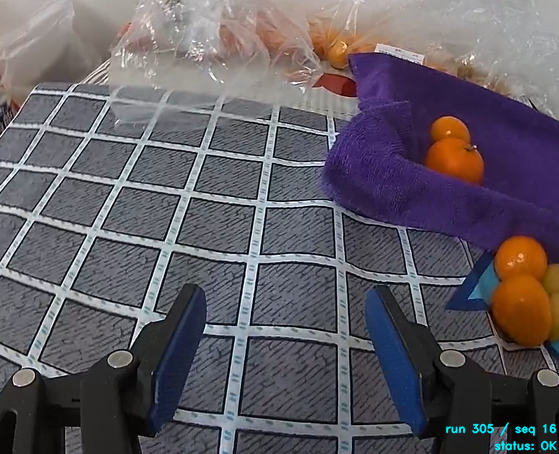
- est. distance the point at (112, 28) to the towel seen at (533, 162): 59.7 centimeters.
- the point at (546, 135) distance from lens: 30.0 centimeters.
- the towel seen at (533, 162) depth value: 27.5 centimeters.
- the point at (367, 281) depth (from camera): 16.7 centimeters.
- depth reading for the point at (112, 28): 43.1 centimeters.
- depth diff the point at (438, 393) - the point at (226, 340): -7.4 centimeters.
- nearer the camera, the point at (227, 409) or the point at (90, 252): The point at (227, 409).
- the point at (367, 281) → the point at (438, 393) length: 10.4 centimeters.
